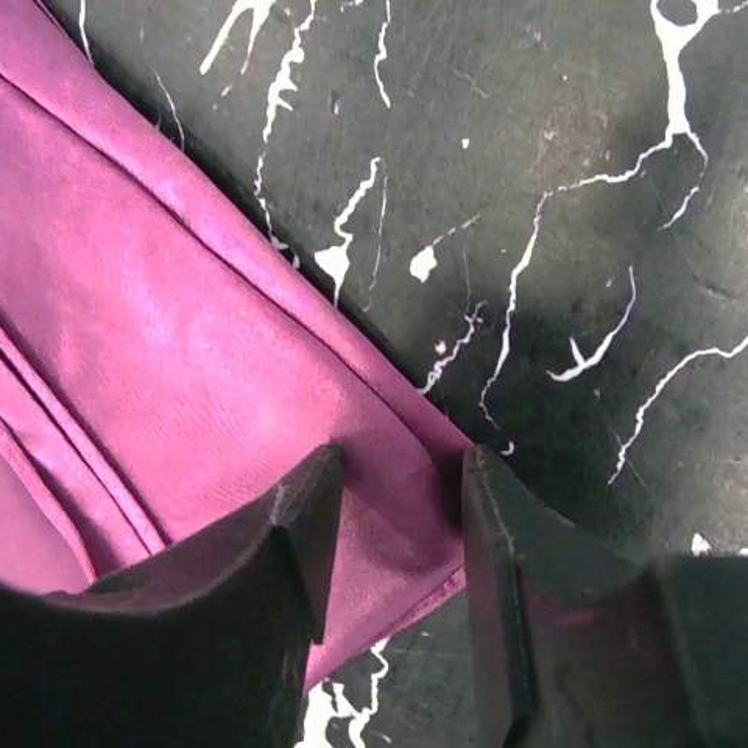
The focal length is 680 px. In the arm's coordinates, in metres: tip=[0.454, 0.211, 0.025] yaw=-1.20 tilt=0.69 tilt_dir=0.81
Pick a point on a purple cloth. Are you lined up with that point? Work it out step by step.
Purple cloth: pixel (66, 365)
Where the gripper would land, going straight down: (400, 457)
Gap right in the picture ≈ -0.093 m
Gap up in the picture ≈ 0.014 m
Picture right, in the arm's axes = (cos(yaw), sin(yaw)) = (cos(-1.20), sin(-1.20)) = (0.362, -0.932)
Picture up, in the arm's axes = (-sin(yaw), cos(yaw)) = (0.932, 0.362)
Move = gap right × picture right + gap up × picture up = -0.093 × (0.362, -0.932) + 0.014 × (0.932, 0.362) = (-0.021, 0.092) m
Target = tip + move = (0.454, 0.211) + (-0.021, 0.092) = (0.433, 0.303) m
Distance to move = √((-0.021)² + 0.092²) = 0.094 m
Lined up (within 0.02 m)? 0.094 ≥ 0.02, so no
